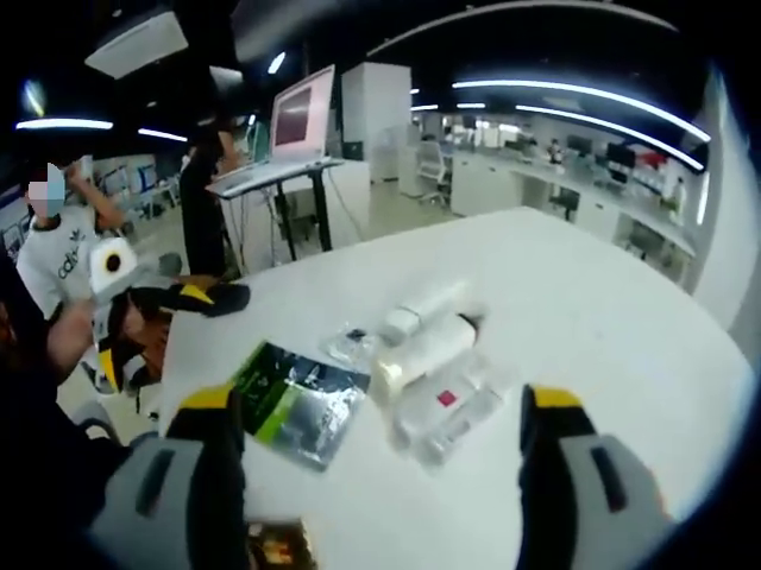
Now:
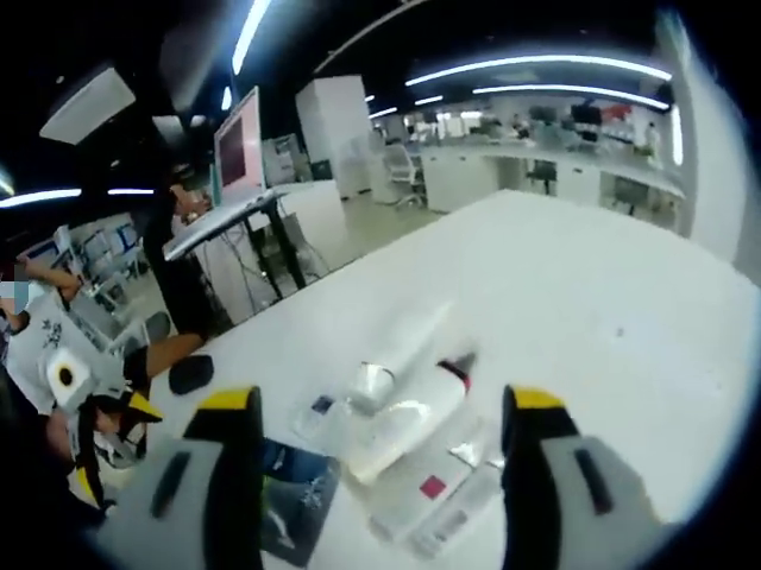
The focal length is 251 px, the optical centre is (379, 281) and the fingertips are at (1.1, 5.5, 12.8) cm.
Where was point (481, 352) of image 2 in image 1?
[489, 319]
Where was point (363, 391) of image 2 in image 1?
[396, 325]
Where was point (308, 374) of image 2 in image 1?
[342, 314]
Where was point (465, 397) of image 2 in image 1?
[474, 345]
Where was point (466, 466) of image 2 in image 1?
[473, 389]
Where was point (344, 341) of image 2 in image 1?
[375, 293]
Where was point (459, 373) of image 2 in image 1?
[472, 324]
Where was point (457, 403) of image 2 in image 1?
[468, 345]
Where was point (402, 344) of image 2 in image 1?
[427, 301]
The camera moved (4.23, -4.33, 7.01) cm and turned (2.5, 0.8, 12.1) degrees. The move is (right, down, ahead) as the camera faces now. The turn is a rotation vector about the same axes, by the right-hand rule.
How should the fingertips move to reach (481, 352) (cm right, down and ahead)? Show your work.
Same point in image 1: (489, 319)
Lens distortion: too large to triangulate
Depth ≈ 25.5 cm
Right of the camera ≈ 11.4 cm
Down from the camera ≈ 7.9 cm
From the fingertips = (right, down, depth) - fingertips = (11.4, 7.9, 25.5) - (1.1, 5.5, 12.8) = (10.3, 2.4, 12.7) cm
Between the fingers? no
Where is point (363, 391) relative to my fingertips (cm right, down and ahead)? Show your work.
Same point in image 1: (396, 325)
Lens distortion: too large to triangulate
Depth ≈ 22.1 cm
Right of the camera ≈ -1.5 cm
Down from the camera ≈ 10.4 cm
From the fingertips = (right, down, depth) - fingertips = (-1.5, 10.4, 22.1) - (1.1, 5.5, 12.8) = (-2.6, 4.9, 9.3) cm
Between the fingers? no
